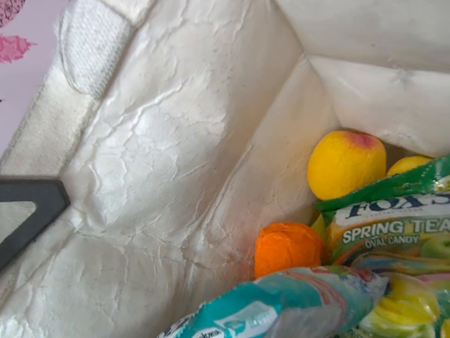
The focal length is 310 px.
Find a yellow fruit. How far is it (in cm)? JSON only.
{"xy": [345, 170], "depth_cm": 26.6}
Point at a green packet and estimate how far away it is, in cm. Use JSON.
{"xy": [433, 278], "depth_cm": 19.1}
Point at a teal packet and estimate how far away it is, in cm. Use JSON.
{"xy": [252, 325], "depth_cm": 13.2}
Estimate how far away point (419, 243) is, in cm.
20.3
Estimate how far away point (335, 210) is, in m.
0.28
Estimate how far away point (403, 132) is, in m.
0.24
